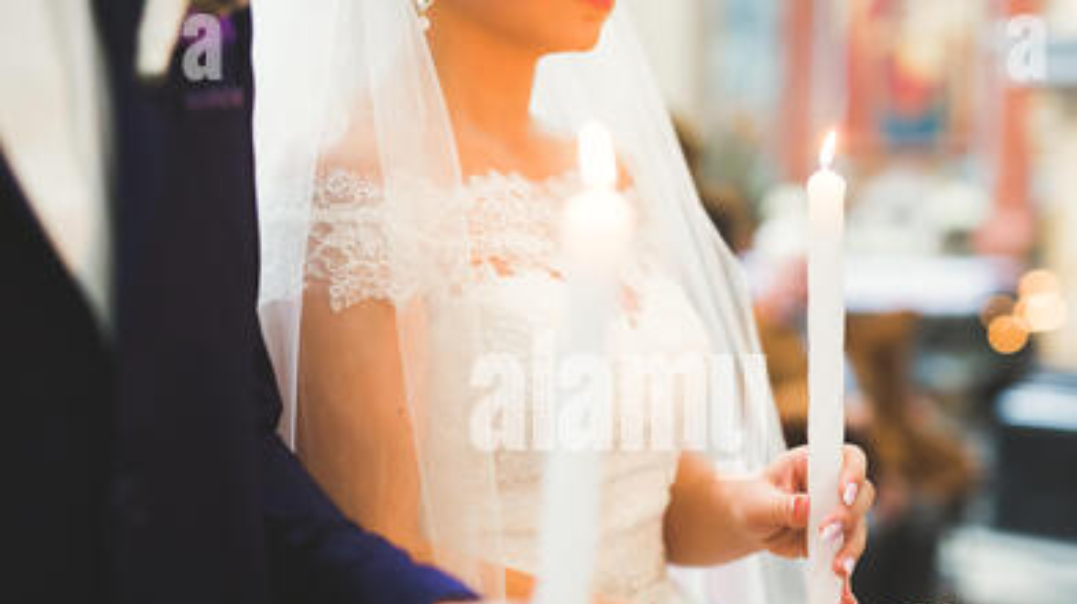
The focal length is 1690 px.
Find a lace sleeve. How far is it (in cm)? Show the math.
Location: (350, 240)
Endpoints: (342, 171), (355, 303)
Apparent size = √((355 − 342)² + (303 − 171)²) = 133 px
Real size ≈ 9.5 cm
Depth = focal length × real size / apparent size = 1690 × 9.5 / 133 = 120.7 cm
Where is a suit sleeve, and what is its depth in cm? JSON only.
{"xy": [336, 591], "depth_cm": 101.4}
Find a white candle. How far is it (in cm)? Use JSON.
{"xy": [575, 459], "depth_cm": 82.5}
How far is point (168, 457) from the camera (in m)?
0.95
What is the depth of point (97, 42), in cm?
92.2
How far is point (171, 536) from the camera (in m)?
0.96
